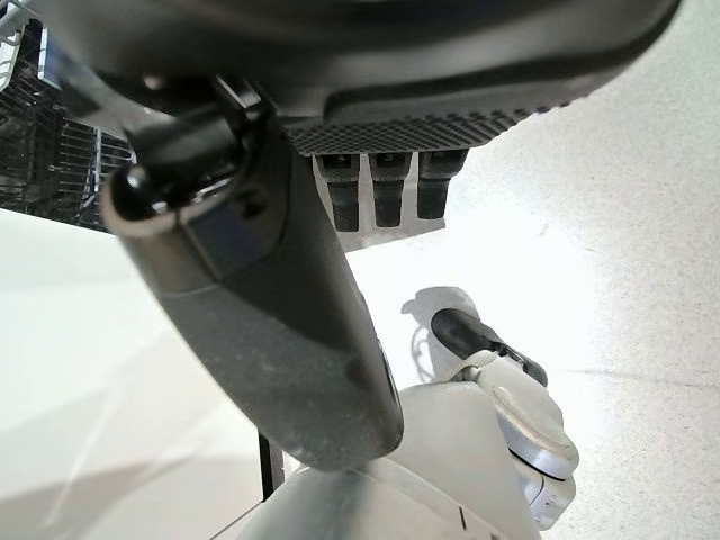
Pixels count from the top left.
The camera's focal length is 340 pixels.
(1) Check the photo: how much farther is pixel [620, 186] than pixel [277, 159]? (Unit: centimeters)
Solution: 52
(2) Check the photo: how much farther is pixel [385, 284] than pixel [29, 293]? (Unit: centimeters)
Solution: 34
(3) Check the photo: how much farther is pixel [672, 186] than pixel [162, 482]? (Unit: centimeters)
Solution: 9
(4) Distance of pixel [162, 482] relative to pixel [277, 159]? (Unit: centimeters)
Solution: 55
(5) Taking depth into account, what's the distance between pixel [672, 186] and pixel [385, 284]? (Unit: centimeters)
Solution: 50
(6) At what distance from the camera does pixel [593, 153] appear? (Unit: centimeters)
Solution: 58
